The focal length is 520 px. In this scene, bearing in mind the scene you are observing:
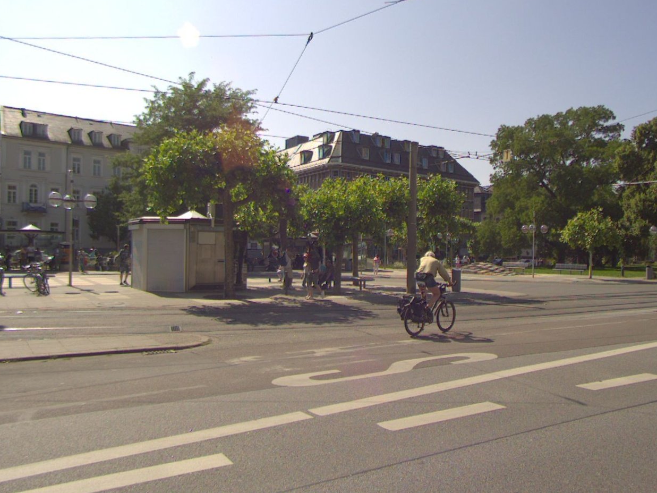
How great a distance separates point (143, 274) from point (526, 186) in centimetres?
5581

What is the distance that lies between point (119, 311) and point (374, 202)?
1021 cm

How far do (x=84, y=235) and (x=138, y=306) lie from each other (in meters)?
54.8

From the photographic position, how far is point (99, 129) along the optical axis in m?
69.2

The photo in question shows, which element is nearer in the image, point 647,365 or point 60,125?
point 647,365

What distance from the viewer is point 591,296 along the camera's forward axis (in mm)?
21296

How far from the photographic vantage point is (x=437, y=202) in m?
23.0

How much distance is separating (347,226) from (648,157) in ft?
136

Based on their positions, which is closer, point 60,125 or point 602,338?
point 602,338

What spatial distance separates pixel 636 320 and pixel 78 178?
6442 centimetres

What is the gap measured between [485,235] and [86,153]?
170 ft

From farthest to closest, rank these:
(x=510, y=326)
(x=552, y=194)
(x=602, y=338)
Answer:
1. (x=552, y=194)
2. (x=510, y=326)
3. (x=602, y=338)

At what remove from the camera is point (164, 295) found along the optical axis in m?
18.6

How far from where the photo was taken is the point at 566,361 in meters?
7.83

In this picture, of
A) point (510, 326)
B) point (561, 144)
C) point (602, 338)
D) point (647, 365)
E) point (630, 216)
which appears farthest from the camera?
point (561, 144)

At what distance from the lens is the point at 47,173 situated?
6150 cm

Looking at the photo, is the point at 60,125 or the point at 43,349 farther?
the point at 60,125

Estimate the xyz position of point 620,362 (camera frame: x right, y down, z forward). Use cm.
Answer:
(430, 164, 780)

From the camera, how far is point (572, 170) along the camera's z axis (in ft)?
208

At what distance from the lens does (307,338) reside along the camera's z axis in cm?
1022

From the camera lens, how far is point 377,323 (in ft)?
43.8

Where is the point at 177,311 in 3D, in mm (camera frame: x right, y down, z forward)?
(-4307, 1773, 14816)

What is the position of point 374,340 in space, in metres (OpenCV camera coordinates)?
(0.85, 1.71, 9.85)
